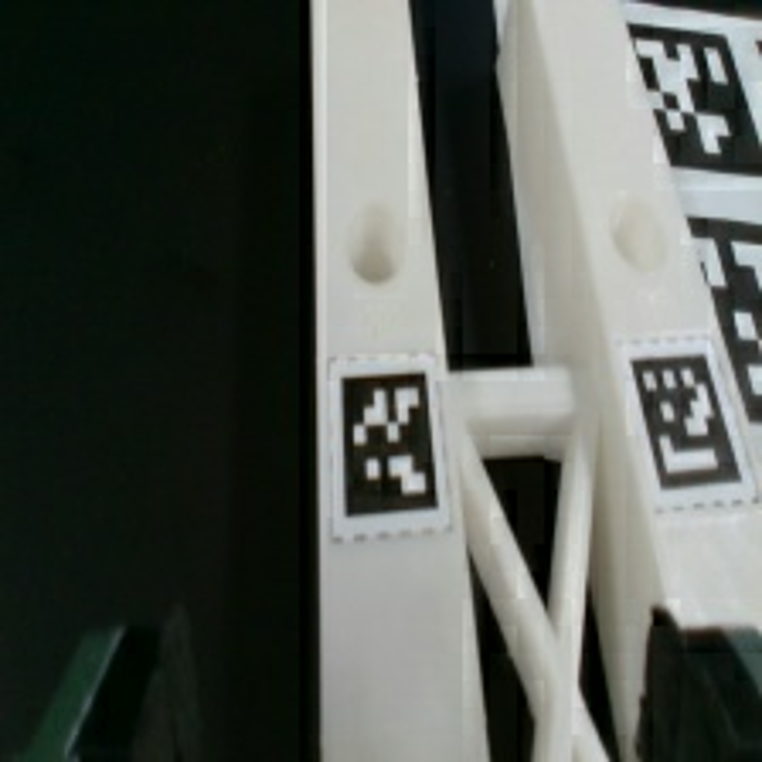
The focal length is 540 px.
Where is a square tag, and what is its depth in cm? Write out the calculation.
Position in the image: (386, 447)
Edge pixels: (331, 449), (440, 449)
Size in pixels = 440 - 331 = 109 px
Actual size ≈ 2.3 cm
Depth = focal length · actual size / size in pixels = 540 · 2.3 / 109 = 11.4 cm
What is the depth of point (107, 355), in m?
0.155
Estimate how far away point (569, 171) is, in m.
0.146
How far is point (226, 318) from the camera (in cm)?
16.2
